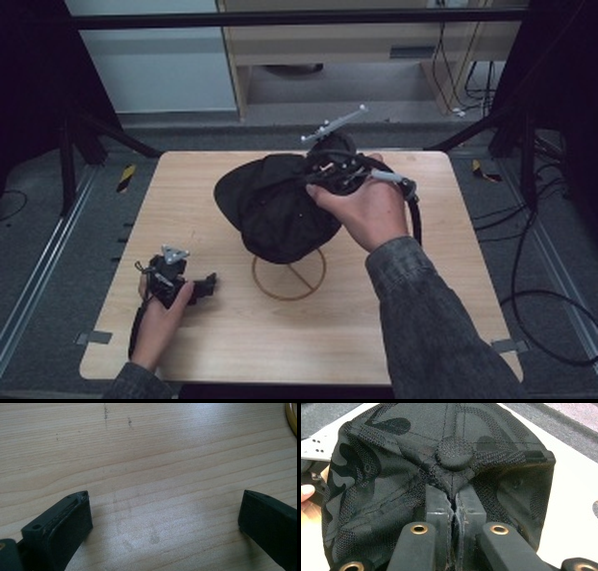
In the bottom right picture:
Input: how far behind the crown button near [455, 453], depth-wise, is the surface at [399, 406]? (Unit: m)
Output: roughly 0.038m
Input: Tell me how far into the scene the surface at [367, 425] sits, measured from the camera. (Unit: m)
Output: roughly 0.126m
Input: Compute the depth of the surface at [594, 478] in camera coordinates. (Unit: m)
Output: roughly 0.443m
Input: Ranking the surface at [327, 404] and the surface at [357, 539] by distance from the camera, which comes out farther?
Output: the surface at [327, 404]
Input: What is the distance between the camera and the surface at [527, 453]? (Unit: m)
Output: roughly 0.120m
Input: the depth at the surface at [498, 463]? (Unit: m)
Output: roughly 0.110m
